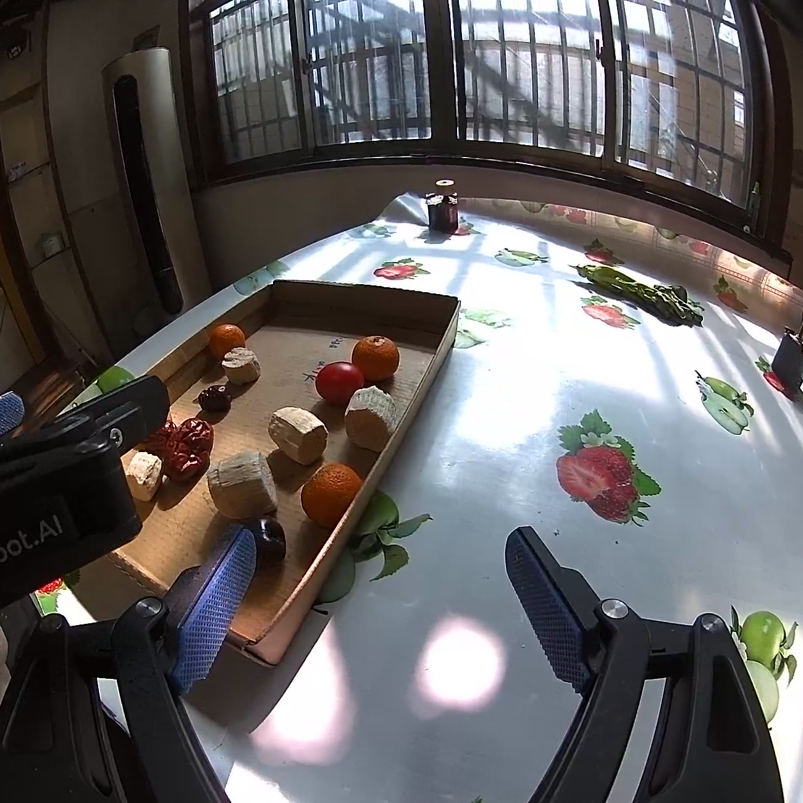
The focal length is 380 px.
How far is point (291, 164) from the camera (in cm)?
136.8
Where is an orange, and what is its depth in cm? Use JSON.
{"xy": [331, 489], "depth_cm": 17.3}
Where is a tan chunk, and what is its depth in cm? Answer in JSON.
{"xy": [297, 430], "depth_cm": 20.8}
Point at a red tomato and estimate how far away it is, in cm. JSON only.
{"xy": [338, 380], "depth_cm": 24.6}
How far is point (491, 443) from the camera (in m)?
0.23
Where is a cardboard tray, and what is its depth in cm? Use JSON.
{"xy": [300, 327], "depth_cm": 35.4}
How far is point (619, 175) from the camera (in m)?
0.87
